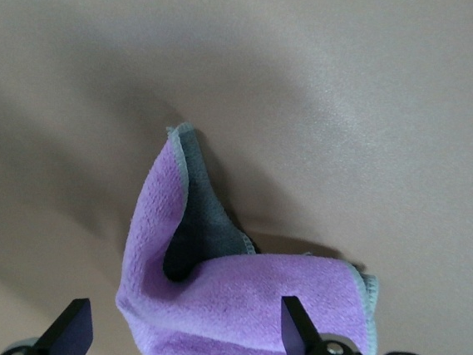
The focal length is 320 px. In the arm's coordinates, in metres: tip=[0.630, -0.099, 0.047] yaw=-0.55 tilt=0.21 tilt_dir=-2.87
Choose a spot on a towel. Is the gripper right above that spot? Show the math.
Towel: pixel (204, 320)
Where the gripper would land: (187, 301)
Error right in the picture: about 0.011 m
Error up in the picture: about 0.001 m
Picture right, in the arm's axes = (cos(yaw), sin(yaw)) = (cos(-0.55), sin(-0.55)) = (0.853, -0.523)
Picture up, in the arm's axes = (-sin(yaw), cos(yaw)) = (0.523, 0.853)
Move = error right * picture right + error up * picture up = 0.011 * (0.853, -0.523) + 0.001 * (0.523, 0.853) = (0.010, -0.005) m
Target = tip + move = (0.630, -0.099) + (0.010, -0.005) = (0.640, -0.104) m
Distance to move = sqrt(0.010^2 + (-0.005)^2) = 0.011 m
Lined up (within 0.02 m)? 0.011 < 0.02, so yes
